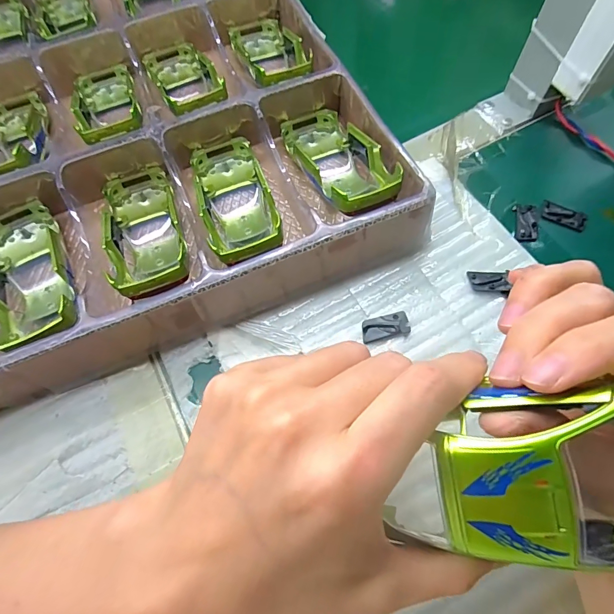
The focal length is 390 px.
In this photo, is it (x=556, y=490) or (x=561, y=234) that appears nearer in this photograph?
(x=556, y=490)

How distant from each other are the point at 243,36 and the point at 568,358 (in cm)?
44.0

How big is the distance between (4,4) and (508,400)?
2.045 ft

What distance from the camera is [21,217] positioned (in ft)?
1.031

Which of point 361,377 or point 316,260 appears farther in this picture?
point 316,260

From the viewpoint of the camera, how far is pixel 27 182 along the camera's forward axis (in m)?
0.313

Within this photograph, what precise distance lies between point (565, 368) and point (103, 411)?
268mm

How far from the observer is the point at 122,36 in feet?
1.163

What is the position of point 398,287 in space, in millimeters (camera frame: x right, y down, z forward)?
(68, -14, 288)

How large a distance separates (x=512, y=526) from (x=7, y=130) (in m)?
0.498

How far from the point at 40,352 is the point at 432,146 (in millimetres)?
342

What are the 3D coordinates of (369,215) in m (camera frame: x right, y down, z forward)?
(0.042, -0.062, 0.260)

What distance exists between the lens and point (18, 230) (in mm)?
311

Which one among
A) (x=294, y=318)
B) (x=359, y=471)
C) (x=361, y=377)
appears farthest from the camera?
(x=294, y=318)

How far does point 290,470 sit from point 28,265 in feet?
1.012

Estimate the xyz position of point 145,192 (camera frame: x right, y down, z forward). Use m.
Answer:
(-0.138, -0.098, 0.331)

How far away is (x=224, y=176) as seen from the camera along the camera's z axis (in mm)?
333

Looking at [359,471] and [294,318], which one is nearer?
[359,471]

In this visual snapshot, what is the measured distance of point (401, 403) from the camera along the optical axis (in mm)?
108

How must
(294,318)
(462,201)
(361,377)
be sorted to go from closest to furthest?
(361,377), (294,318), (462,201)

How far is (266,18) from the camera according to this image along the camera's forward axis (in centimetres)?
40.3

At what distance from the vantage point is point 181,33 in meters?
0.386

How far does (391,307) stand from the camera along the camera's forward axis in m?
0.281
